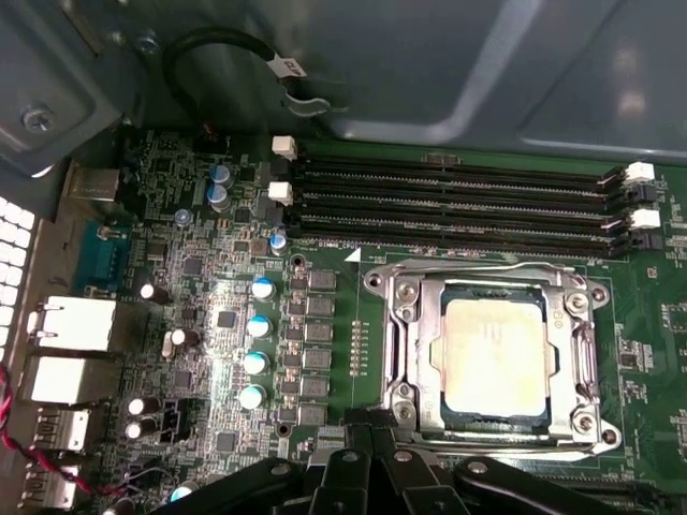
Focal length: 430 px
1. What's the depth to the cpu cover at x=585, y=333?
About 0.167 metres.
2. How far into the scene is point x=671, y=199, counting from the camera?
About 0.189 metres.
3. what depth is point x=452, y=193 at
About 0.183 metres.
